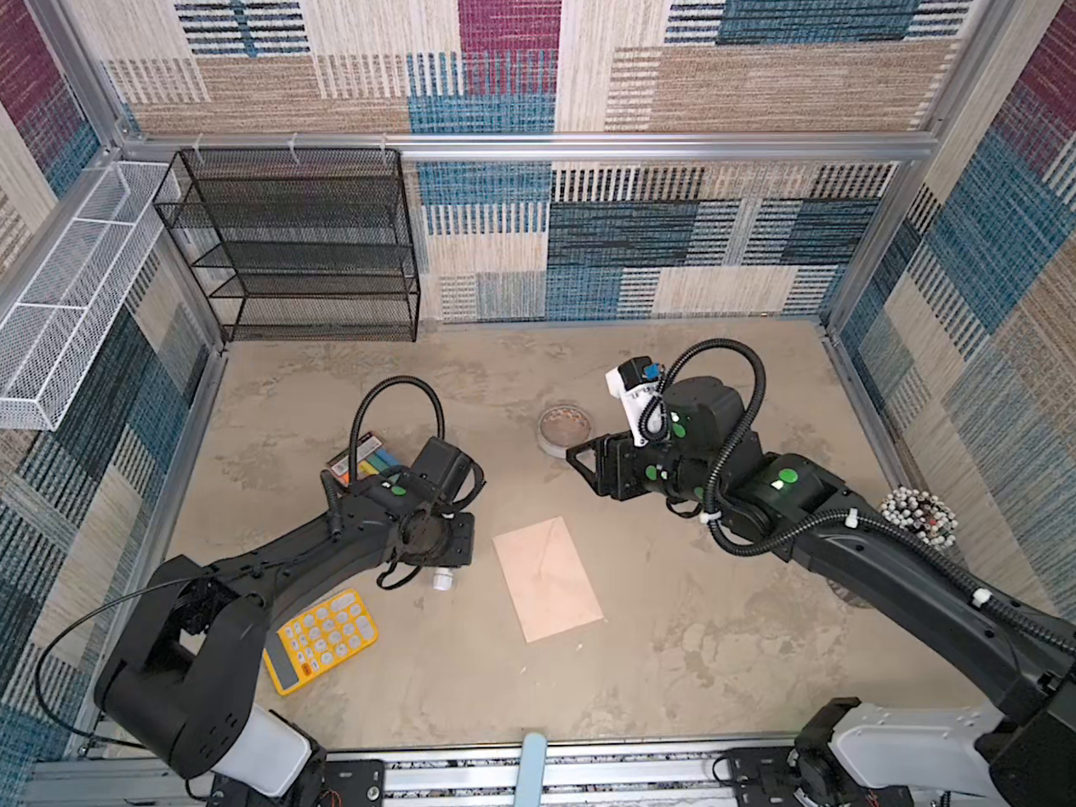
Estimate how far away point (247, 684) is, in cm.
46.4
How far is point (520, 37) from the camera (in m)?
0.85
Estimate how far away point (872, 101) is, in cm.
93.4
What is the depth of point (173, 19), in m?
0.82
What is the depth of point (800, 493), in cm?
54.1
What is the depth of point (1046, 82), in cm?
76.9
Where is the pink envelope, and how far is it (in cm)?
(549, 585), 90.1 cm
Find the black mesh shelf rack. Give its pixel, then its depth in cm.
(294, 243), 111.3 cm
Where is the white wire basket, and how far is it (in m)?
(22, 378), 0.711 m
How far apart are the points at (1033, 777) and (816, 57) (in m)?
0.84
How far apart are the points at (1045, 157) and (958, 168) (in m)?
0.16
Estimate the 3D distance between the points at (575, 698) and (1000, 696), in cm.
48.8
